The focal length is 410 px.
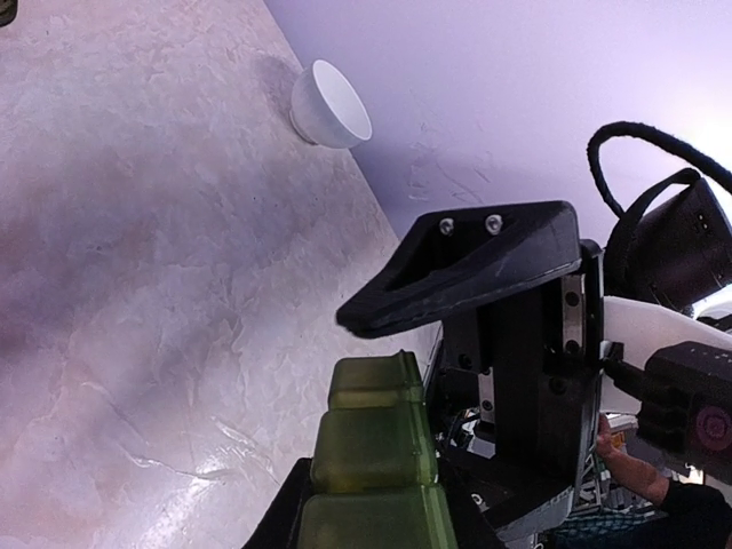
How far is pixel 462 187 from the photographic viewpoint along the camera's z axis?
64.0 cm

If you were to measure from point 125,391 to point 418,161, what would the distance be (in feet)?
1.84

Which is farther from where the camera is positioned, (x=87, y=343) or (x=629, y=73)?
(x=629, y=73)

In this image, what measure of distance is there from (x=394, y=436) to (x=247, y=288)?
0.825ft

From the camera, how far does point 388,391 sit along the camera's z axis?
3.77 inches

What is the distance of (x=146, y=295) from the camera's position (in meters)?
0.23

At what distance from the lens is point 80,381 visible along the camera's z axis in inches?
6.66

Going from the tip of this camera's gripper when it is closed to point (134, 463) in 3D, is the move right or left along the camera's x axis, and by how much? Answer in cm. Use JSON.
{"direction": "left", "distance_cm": 12.7}

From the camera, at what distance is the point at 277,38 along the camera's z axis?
0.52 metres

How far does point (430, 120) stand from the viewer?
0.61m

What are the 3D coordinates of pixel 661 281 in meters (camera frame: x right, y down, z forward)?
(0.149, 0.003, 0.167)

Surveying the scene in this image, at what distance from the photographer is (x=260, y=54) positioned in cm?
45.4

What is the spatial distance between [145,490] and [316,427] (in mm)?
159

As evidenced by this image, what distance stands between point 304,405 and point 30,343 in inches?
8.42

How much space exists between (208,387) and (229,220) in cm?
13.9

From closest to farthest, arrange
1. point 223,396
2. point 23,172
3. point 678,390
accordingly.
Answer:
1. point 678,390
2. point 23,172
3. point 223,396

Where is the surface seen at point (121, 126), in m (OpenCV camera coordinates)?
(-0.179, -0.108, 0.243)

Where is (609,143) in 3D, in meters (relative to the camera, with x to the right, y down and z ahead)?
(0.379, -0.207, 0.534)

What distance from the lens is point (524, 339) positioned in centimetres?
15.0

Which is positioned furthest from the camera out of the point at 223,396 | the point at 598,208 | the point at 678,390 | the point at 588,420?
the point at 598,208

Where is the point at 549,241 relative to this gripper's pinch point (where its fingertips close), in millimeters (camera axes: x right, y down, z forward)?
(55, -61, 22)

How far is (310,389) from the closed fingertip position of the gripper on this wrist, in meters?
0.24

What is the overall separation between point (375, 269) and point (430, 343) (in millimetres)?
154

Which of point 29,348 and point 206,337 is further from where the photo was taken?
point 206,337

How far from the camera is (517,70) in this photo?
535 mm

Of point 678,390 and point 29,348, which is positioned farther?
point 29,348

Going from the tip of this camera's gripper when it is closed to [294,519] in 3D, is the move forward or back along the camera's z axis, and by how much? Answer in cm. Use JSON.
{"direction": "back", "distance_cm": 2.8}
